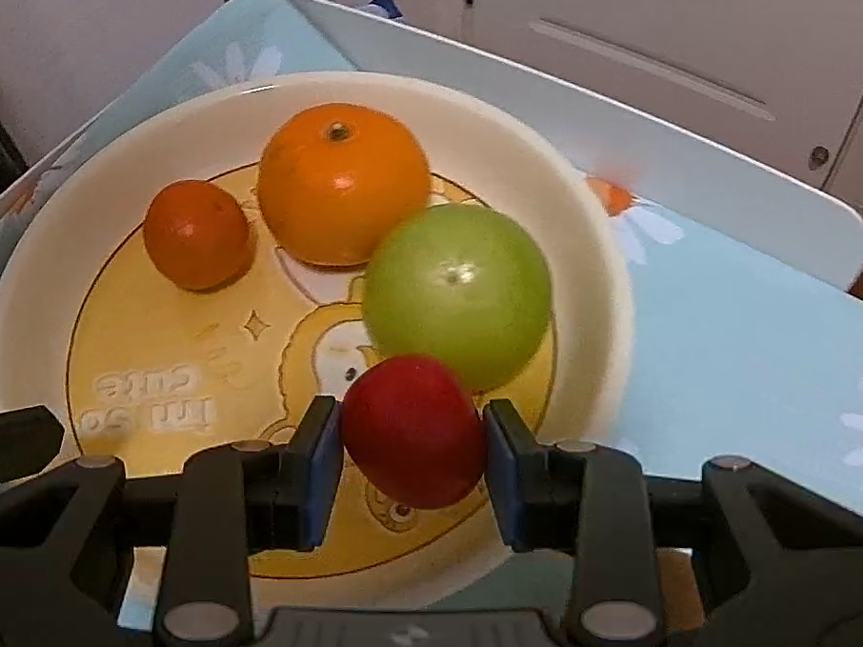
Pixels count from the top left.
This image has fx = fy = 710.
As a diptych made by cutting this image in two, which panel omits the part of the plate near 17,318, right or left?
right
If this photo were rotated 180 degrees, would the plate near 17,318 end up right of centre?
yes
